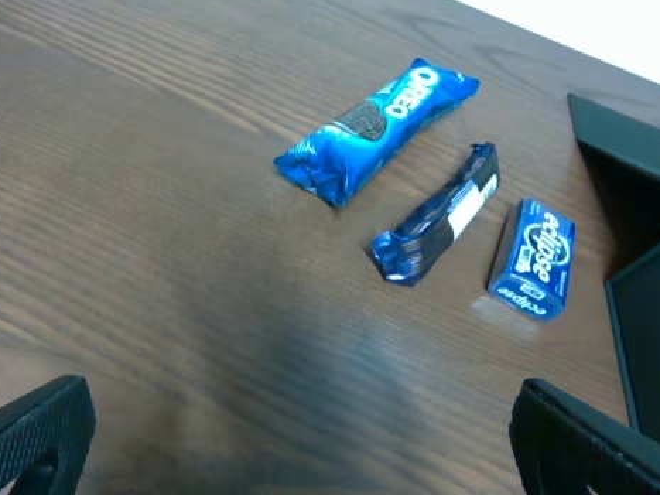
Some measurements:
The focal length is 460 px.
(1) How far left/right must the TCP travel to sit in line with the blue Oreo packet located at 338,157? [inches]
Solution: Estimate: 0.9in right.
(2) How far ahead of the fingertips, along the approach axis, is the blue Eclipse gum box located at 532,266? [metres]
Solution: Something like 0.163m.
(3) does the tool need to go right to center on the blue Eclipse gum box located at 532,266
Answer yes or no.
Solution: yes
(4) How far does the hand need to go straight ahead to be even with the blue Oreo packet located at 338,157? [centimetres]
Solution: About 18.3cm, forward only.
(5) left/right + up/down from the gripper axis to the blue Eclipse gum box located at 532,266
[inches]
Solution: Move 5.4in right and 2.3in down.
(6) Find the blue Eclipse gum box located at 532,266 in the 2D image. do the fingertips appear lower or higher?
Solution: The fingertips are lower in the 2D image.
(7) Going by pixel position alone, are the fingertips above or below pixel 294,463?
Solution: The fingertips appear above pixel 294,463 in the photo.
